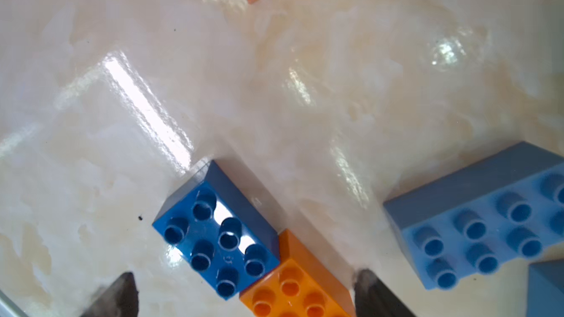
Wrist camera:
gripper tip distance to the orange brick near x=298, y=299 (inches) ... 1.7
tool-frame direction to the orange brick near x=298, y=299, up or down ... down
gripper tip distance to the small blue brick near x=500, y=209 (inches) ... 4.0
